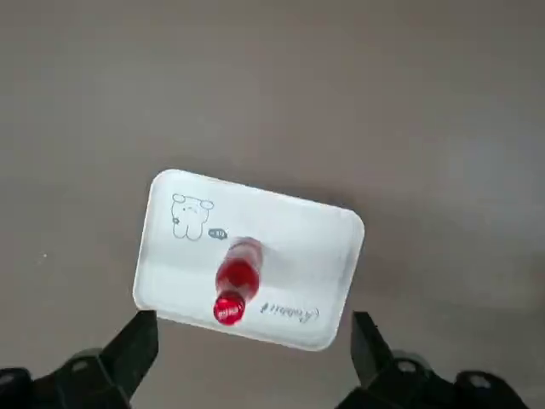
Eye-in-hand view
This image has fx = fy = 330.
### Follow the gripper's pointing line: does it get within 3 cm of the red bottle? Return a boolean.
false

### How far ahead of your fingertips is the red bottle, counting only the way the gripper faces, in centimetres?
18.4

